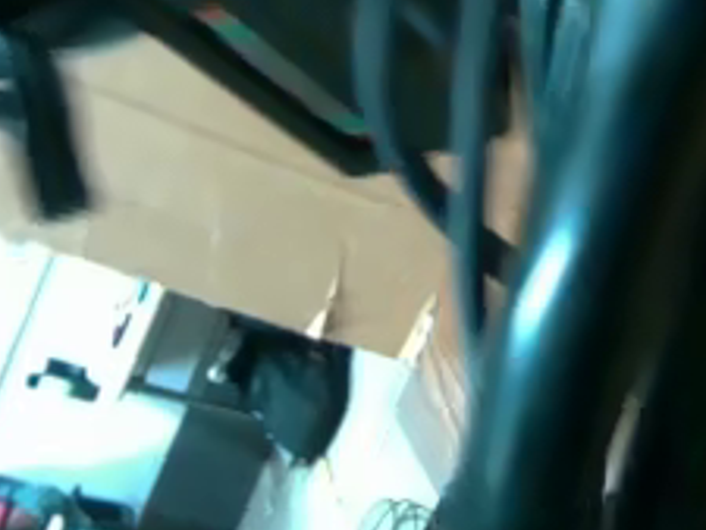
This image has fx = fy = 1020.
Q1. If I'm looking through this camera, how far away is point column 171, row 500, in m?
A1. Approx. 3.879 metres

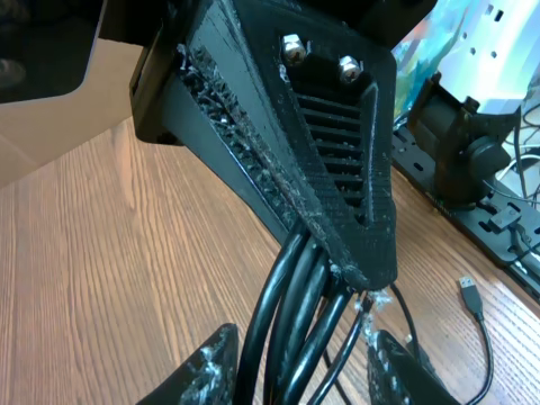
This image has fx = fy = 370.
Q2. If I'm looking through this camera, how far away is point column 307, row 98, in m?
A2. Approx. 0.100 metres

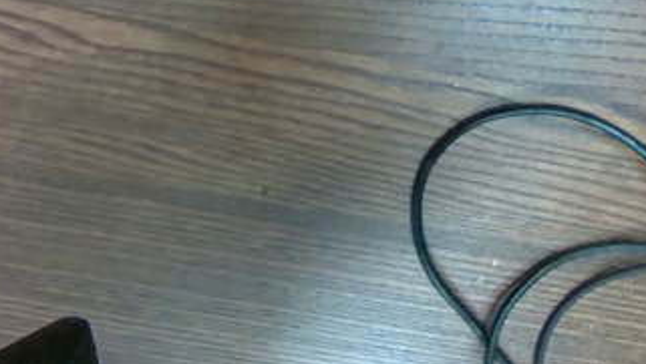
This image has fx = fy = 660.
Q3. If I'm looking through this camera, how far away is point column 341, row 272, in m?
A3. Approx. 0.316 metres

